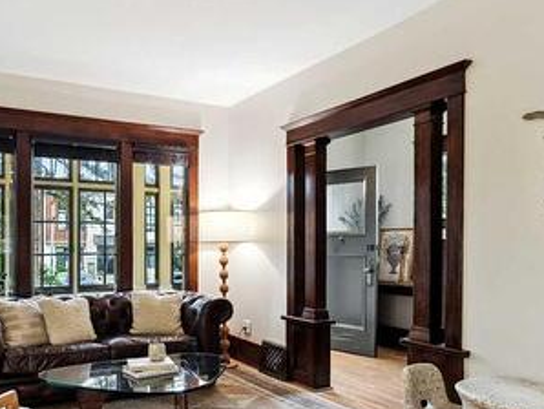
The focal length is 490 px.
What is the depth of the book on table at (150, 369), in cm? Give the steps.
Edges: (122, 369), (179, 368)
Actual span: about 35.1 cm
Apparent span = sqrt((179 - 122)^2 + (369 - 368)^2) = 57 px
Distance from the camera = focal length * actual span / apparent span = 490 * 35.1 / 57 = 301.7 cm
